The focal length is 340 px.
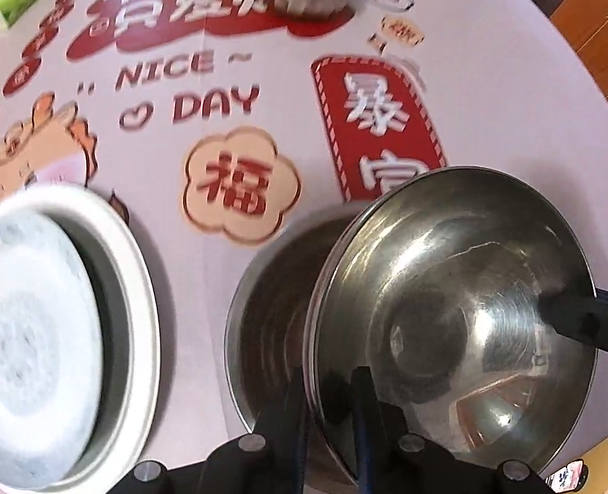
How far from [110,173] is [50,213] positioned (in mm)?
55

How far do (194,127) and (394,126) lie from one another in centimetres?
15.9

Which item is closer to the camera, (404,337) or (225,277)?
(404,337)

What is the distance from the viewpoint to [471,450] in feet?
0.379

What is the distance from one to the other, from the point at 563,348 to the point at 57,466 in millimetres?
293

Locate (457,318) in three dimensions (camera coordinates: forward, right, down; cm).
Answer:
(13.6, 6.7, 3.0)

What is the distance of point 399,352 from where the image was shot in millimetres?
129

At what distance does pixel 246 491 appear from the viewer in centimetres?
5.8

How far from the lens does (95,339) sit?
0.152 meters

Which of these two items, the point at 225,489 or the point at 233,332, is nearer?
the point at 225,489

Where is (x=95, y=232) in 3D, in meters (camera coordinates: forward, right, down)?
(0.190, -0.134, -0.014)

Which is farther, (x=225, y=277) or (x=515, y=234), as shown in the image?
(x=225, y=277)

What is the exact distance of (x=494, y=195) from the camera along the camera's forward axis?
0.373 feet

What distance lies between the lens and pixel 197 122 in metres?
0.245

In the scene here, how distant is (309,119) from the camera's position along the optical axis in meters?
0.256

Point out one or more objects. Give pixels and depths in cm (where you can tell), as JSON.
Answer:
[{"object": "large steel bowl", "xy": [455, 316], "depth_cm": 13.6}, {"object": "white patterned plate", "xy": [18, 350]}, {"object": "white dish", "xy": [133, 316], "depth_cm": 17.6}]

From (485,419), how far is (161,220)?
0.222 metres

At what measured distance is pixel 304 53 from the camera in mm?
283
